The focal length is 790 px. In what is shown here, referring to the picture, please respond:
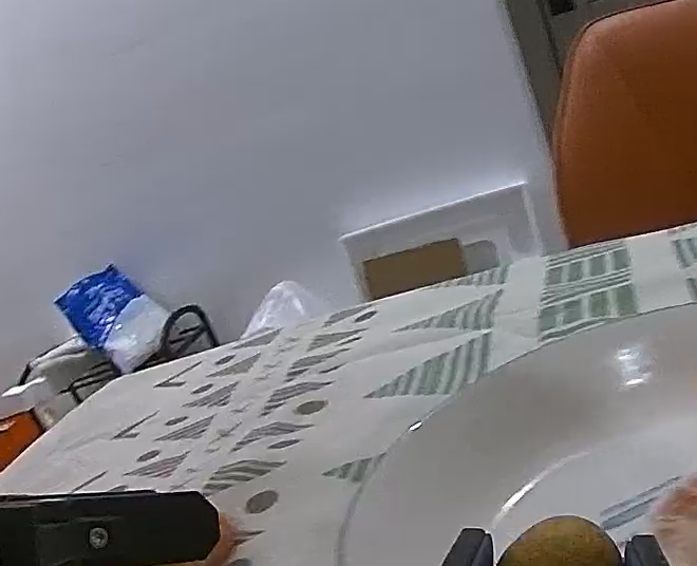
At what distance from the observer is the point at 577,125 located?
0.708m

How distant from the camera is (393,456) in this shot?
0.285 meters

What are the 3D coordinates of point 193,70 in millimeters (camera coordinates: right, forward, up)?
(-406, 1911, 527)

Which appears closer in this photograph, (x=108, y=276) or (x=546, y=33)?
(x=546, y=33)

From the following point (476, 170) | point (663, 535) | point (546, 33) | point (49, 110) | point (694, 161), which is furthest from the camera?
point (49, 110)

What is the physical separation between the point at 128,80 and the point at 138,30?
0.135m

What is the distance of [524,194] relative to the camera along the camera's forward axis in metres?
1.724

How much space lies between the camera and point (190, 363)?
0.658 meters

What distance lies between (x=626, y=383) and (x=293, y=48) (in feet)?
5.398

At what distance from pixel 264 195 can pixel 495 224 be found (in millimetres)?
585

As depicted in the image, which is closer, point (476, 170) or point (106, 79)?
point (476, 170)

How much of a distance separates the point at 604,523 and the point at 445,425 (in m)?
0.076

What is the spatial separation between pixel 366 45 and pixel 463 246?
0.516m

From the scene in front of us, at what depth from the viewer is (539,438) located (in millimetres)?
295

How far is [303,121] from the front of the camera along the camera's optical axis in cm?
186.4

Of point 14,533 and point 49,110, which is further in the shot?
point 49,110

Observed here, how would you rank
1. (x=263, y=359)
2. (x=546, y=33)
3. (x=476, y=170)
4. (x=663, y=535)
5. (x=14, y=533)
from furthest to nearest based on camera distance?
(x=476, y=170), (x=546, y=33), (x=263, y=359), (x=663, y=535), (x=14, y=533)

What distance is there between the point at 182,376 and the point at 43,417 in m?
1.862

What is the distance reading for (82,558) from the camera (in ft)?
0.477

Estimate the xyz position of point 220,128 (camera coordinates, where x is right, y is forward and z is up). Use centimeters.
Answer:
(-33.2, 194.1, 38.4)

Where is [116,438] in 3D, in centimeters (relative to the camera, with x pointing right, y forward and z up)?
(-17.5, 55.8, -10.8)

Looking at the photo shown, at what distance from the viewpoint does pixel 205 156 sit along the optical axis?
1.979m

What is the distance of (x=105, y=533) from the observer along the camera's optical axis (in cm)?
15.0
